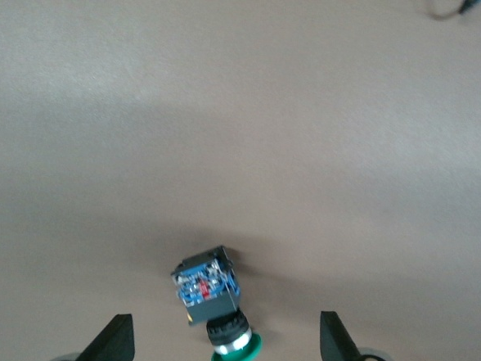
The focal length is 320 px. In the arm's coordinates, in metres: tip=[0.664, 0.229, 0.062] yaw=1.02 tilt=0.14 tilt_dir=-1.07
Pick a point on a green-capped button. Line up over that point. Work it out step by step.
Green-capped button: at (215, 300)
Where the gripper would land: (241, 264)
Gap right in the picture ≈ -0.015 m
Gap up in the picture ≈ -0.013 m
Picture right, in the arm's axes = (cos(yaw), sin(yaw)) = (cos(1.02), sin(1.02)) = (0.523, 0.852)
Picture up, in the arm's axes = (-sin(yaw), cos(yaw)) = (-0.852, 0.523)
Move = gap right × picture right + gap up × picture up = -0.015 × (0.523, 0.852) + (-0.013) × (-0.852, 0.523) = (0.003, -0.020) m
Target = tip + move = (0.664, 0.229) + (0.003, -0.020) = (0.667, 0.209) m
Distance to move = √(0.003² + (-0.020)²) = 0.02022 m
Lined up before the move (within 0.02 m)? 0.02022 ≥ 0.02, so no
